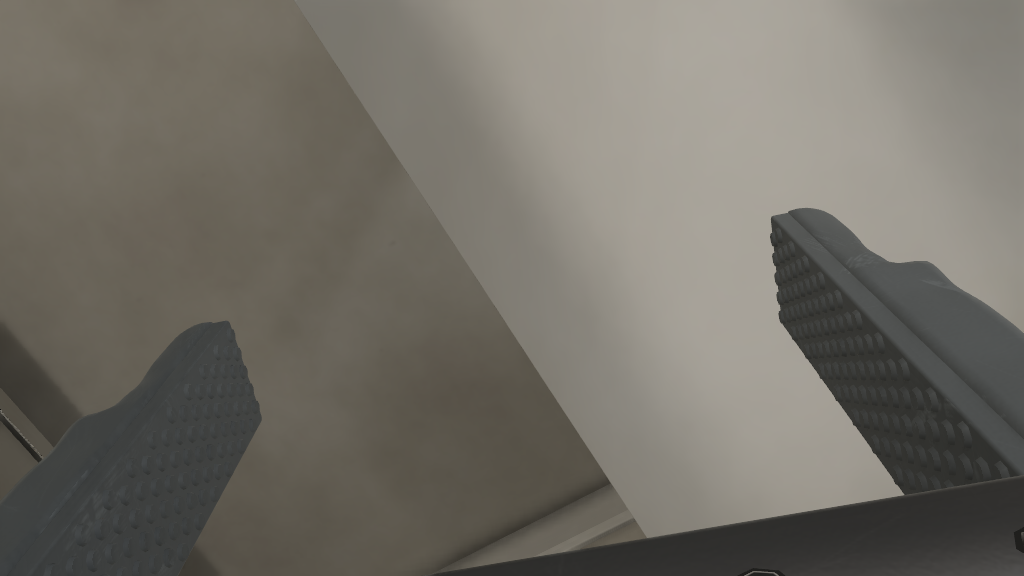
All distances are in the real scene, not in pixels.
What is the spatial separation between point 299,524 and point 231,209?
52.3 cm

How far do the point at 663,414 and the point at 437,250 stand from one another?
84.0 cm

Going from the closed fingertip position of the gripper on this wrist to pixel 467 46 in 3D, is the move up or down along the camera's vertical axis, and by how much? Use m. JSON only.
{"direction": "up", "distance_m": 0.115}

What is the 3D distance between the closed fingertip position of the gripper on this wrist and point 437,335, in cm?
114.2

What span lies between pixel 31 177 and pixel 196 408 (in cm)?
125.2

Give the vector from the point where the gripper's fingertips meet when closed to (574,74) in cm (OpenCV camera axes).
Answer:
(2.9, -10.3, 21.9)

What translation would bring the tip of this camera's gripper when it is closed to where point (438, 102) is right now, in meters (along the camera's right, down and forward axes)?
(-0.032, -0.091, 0.224)

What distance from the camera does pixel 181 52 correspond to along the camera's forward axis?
118.2 cm

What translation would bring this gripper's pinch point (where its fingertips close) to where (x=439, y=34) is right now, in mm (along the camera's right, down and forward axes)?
(-31, -119, 214)

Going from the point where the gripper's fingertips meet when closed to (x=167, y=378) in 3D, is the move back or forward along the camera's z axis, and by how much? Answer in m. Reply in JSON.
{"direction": "back", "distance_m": 0.025}

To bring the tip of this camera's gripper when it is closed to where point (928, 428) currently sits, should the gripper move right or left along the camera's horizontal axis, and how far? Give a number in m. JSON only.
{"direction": "right", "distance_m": 0.052}

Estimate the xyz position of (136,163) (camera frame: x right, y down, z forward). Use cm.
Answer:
(-51.5, -17.1, 123.4)

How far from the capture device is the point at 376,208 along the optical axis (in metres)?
1.25

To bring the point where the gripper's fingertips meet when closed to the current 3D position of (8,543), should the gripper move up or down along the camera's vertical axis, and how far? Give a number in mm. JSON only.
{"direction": "down", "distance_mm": 26}

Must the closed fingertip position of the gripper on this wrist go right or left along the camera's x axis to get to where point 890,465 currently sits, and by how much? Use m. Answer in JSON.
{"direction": "right", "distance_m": 0.056}

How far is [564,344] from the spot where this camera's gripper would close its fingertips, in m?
0.27

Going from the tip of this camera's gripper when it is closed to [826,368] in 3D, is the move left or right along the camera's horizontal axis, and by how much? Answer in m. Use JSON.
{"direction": "right", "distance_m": 0.055}

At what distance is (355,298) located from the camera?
130.1 cm

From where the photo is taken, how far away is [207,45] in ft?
3.87

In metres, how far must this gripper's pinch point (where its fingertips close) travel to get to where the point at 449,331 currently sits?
1.14
